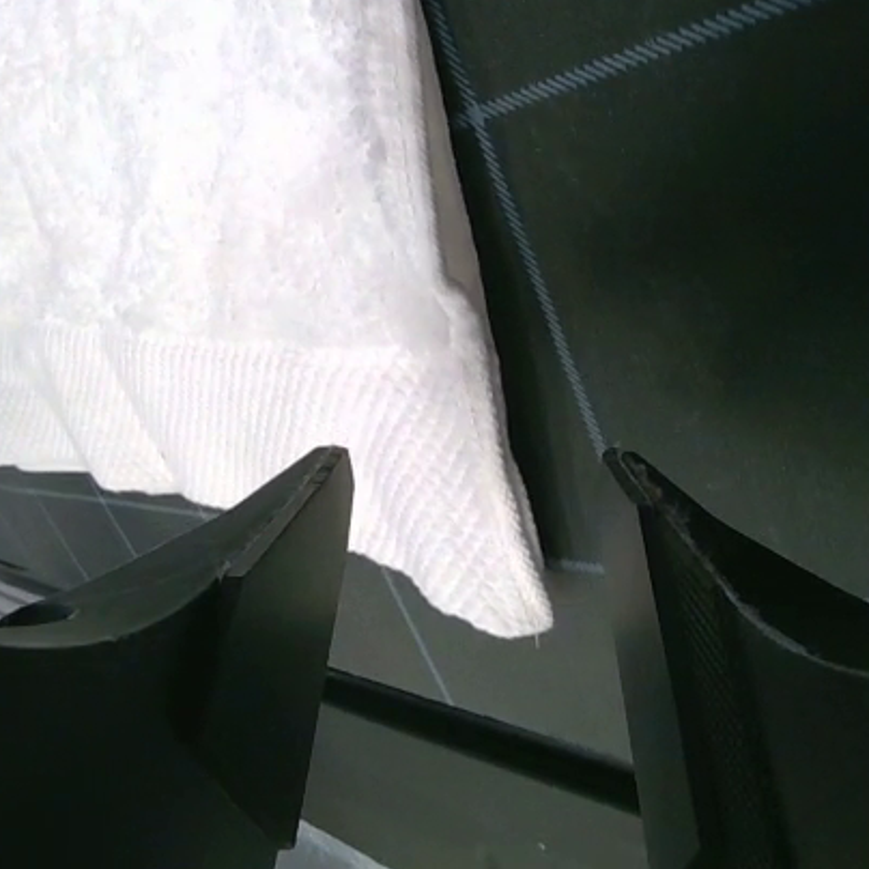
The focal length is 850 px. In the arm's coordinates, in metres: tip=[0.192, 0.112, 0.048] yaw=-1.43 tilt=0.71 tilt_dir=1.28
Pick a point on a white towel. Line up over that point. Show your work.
White towel: pixel (112, 110)
Spot straight below the gripper: (586, 369)
Error right in the image ~ -0.130 m
Error up in the image ~ 0.033 m
Image right, in the arm's axes = (cos(yaw), sin(yaw)) = (cos(-1.43), sin(-1.43)) = (0.140, -0.990)
Image up, in the arm's axes = (-sin(yaw), cos(yaw)) = (0.990, 0.140)
Move = error right * image right + error up * image up = -0.130 * (0.140, -0.990) + 0.033 * (0.990, 0.140) = (0.014, 0.133) m
New position = tip + move = (0.192, 0.112) + (0.014, 0.133) = (0.206, 0.245) m
Length of the move = sqrt(0.014**2 + 0.133**2) = 0.134 m
Already lined up (within 0.02 m)? 0.134 >= 0.02, so no
